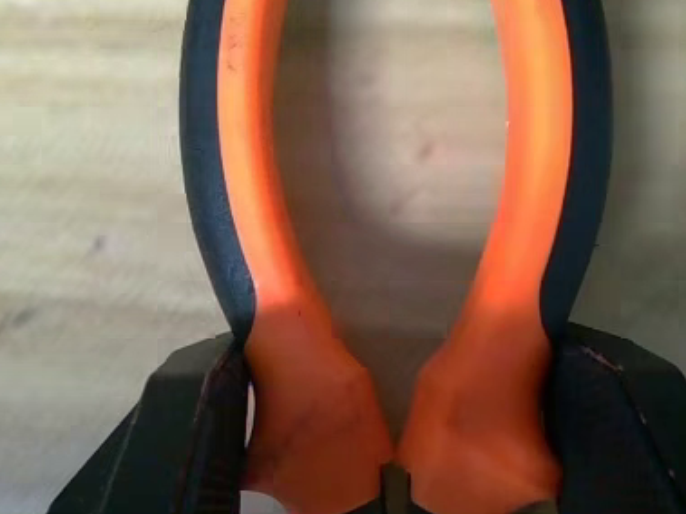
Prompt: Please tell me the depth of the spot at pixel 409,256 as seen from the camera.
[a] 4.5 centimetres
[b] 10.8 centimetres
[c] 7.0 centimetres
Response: b

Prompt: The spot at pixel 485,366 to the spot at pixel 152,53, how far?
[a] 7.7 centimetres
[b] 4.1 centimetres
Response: a

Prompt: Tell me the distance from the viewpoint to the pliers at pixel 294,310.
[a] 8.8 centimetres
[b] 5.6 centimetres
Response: a

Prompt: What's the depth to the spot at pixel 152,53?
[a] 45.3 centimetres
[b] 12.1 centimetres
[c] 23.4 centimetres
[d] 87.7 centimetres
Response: b

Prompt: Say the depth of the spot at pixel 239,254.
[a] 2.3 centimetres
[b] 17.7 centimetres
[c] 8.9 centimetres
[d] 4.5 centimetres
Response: c

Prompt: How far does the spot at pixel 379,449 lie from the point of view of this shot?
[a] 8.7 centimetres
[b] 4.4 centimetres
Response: a

